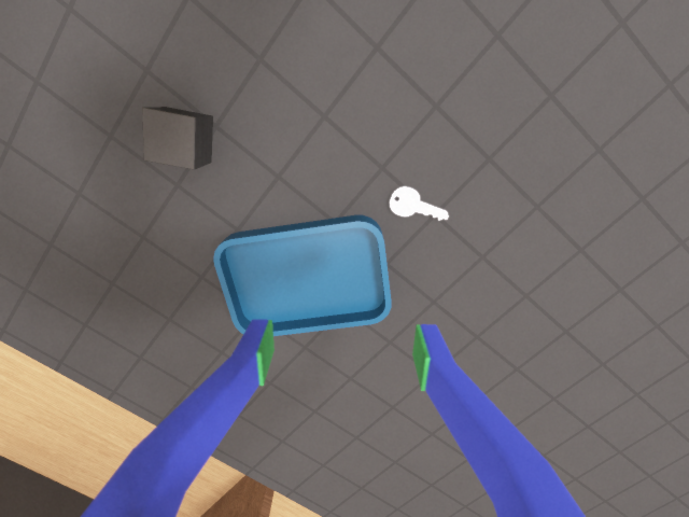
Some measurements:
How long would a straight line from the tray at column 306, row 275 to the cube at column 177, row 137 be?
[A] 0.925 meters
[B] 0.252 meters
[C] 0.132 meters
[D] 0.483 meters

[C] 0.132 meters

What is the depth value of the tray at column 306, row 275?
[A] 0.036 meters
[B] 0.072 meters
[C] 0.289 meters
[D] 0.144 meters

[C] 0.289 meters

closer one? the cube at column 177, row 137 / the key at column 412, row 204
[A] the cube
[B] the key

[A] the cube

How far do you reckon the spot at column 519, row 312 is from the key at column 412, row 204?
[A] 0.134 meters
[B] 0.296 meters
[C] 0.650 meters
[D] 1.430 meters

[A] 0.134 meters

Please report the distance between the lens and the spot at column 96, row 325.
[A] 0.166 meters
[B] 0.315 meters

[B] 0.315 meters

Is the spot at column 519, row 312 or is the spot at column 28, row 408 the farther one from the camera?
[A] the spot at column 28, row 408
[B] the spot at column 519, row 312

[A] the spot at column 28, row 408

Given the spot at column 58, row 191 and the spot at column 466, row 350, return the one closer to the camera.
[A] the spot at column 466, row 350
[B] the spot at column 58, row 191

[B] the spot at column 58, row 191

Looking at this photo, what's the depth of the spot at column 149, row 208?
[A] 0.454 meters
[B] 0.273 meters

[B] 0.273 meters

